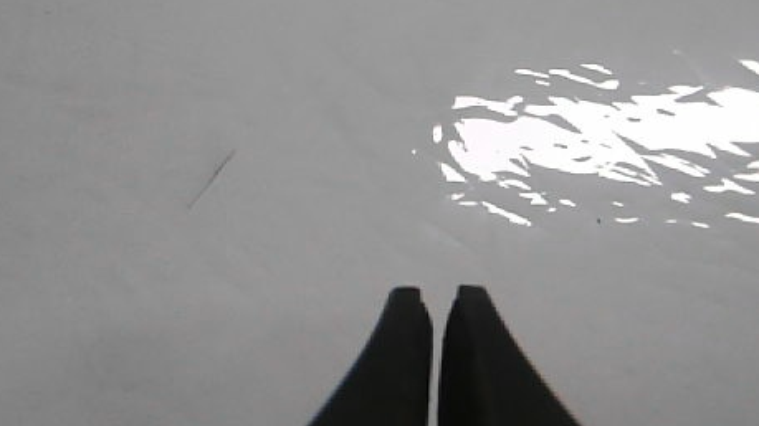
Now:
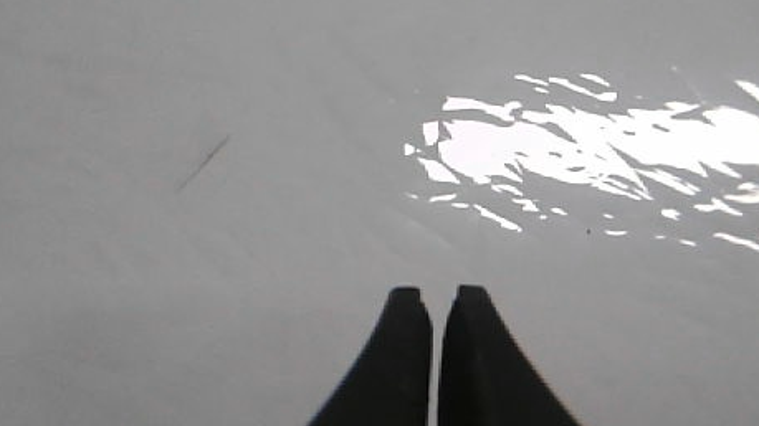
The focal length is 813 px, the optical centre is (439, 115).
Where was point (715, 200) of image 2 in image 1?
[725, 181]
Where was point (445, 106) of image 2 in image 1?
[448, 106]
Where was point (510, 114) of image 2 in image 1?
[512, 109]
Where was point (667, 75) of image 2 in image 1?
[669, 59]
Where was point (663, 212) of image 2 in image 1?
[673, 196]
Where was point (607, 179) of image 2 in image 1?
[614, 167]
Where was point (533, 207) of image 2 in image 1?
[541, 200]
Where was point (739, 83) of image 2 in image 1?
[744, 62]
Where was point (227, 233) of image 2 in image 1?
[239, 245]
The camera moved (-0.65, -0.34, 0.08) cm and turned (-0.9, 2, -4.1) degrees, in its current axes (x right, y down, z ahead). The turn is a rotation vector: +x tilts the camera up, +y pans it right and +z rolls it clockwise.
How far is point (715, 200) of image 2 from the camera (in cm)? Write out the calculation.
Match in image 1: (725, 181)
Lens distortion: small
With the camera's turn undone = (725, 181) rotated by (0.9, -2, 4.1) degrees = (688, 186)
Disparity in x = 688 − 715 = -27 px
Pixels from centre = 688 − 439 = 249 px
Depth = (focal length × move right − pixels from centre × move ahead) ÷ disparity = (813 × (-0.65) − 249 × 0.08) ÷ (-27) = (-528.45 − 19.92) ÷ (-27) = -548.37 ÷ (-27) = 20.3 cm
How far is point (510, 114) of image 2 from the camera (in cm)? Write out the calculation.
Match in image 1: (512, 109)
Lens distortion: small
With the camera's turn undone = (512, 109) rotated by (0.9, -2, 4.1) degrees = (484, 100)
Disparity in x = 484 − 510 = -26 px
Pixels from centre = 484 − 439 = 45 px
Depth = (focal length × move right − pixels from centre × move ahead) ÷ disparity = (813 × (-0.65) − 45 × 0.08) ÷ (-26) = (-528.45 − 3.6) ÷ (-26) = -532.05 ÷ (-26) = 20.5 cm
